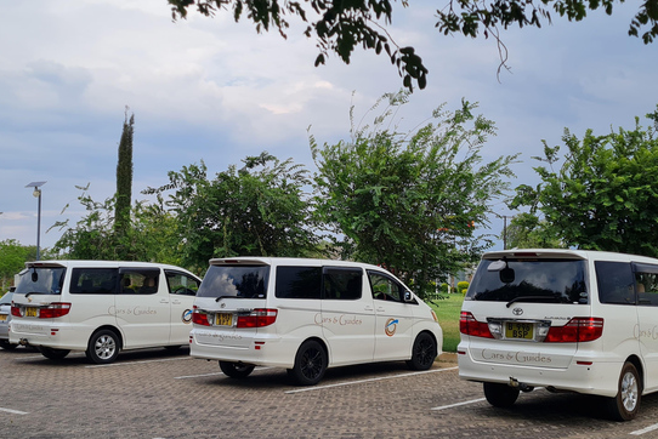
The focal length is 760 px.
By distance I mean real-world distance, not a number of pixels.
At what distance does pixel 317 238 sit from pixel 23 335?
305 inches

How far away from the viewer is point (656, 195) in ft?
44.7

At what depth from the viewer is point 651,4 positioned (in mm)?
6800

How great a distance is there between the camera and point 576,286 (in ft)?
27.5

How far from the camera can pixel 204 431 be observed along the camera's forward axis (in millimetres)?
8070

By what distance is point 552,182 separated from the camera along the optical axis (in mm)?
14880

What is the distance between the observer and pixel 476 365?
891cm

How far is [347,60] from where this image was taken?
535cm

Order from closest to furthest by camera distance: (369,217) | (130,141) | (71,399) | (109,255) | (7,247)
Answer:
1. (71,399)
2. (369,217)
3. (109,255)
4. (130,141)
5. (7,247)

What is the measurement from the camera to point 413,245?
17.4m

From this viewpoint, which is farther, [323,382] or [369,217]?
[369,217]

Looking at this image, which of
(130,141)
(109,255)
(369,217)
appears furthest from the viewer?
(130,141)

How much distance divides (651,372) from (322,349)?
4.71 meters

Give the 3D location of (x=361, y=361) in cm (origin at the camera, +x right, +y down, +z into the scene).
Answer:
(51, 229, 1221)

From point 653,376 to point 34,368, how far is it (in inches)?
414

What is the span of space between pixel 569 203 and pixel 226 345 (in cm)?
713

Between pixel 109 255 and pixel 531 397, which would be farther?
pixel 109 255

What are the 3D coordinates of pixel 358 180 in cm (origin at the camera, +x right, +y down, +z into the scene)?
(68, -90, 1726)

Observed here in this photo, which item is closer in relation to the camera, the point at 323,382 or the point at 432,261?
the point at 323,382

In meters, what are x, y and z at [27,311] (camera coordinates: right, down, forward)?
(-5.59, 1.70, 13.94)

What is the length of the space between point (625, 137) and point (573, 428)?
867 centimetres

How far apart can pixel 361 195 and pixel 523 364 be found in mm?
9185

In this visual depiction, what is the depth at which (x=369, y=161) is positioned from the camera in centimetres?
1737
